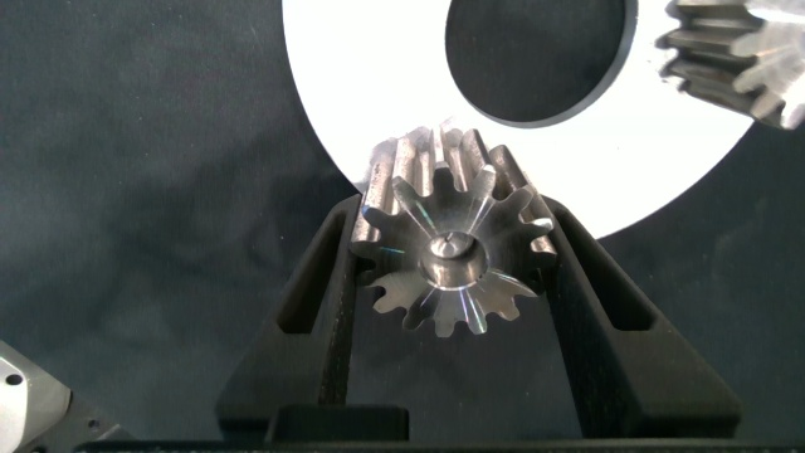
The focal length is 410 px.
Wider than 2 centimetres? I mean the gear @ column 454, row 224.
Yes.
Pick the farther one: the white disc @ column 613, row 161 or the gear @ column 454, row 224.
white disc
